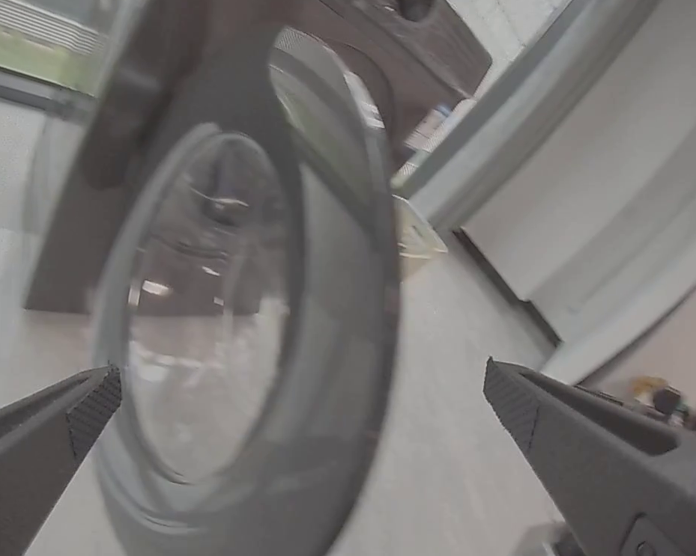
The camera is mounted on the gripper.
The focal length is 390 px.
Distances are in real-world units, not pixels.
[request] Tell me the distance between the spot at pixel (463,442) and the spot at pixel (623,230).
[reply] about 84.0 inches
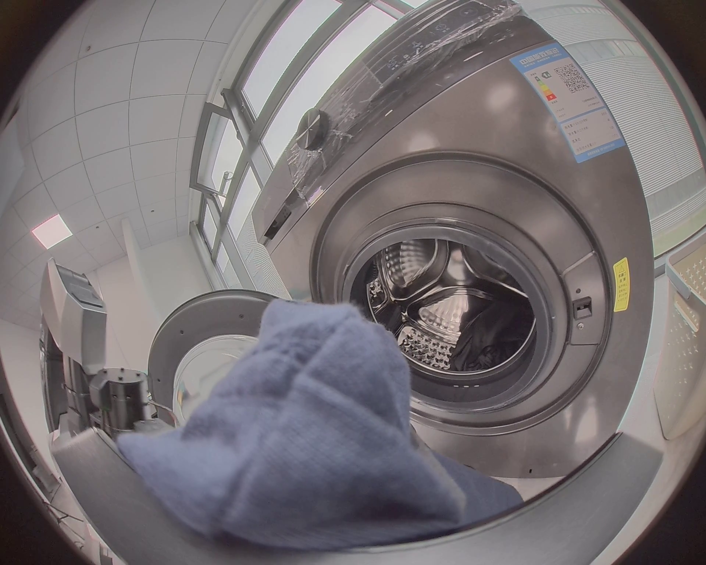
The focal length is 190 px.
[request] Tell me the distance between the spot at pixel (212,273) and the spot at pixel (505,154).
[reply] about 150.1 inches
